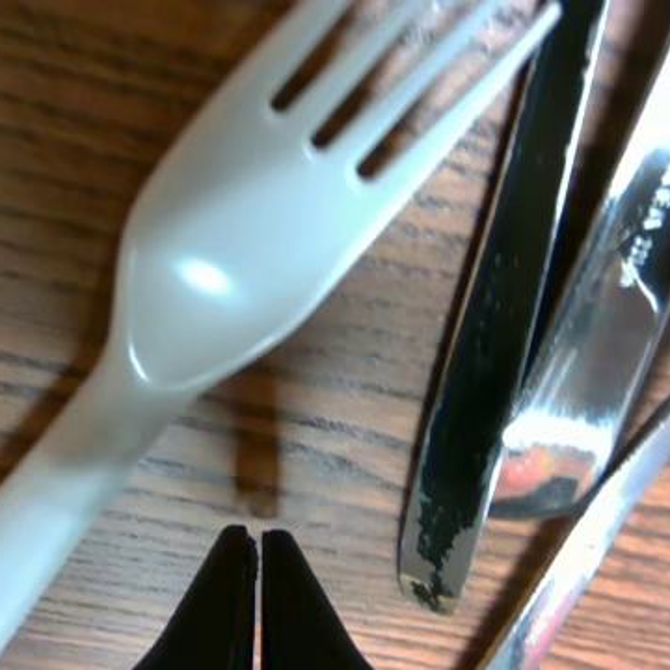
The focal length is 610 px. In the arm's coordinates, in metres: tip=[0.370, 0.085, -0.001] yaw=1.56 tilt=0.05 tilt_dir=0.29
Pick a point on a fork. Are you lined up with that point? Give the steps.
Fork: at (259, 214)
Going straight down, the gripper lands at: (252, 516)
Error right in the picture: about -0.001 m
Error up in the picture: about 0.054 m
Picture right, in the arm's axes = (cos(yaw), sin(yaw)) = (cos(1.56), sin(1.56)) = (0.011, 1.000)
Picture up, in the arm's axes = (-sin(yaw), cos(yaw)) = (-1.000, 0.011)
Move = error right * picture right + error up * picture up = -0.001 * (0.011, 1.000) + 0.054 * (-1.000, 0.011) = (-0.054, 0.000) m
Target = tip + move = (0.370, 0.085) + (-0.054, 0.000) = (0.316, 0.085) m
Length of the move = sqrt((-0.054)^2 + 0.000^2) = 0.054 m
Lined up (within 0.02 m)? 0.054 >= 0.02, so no
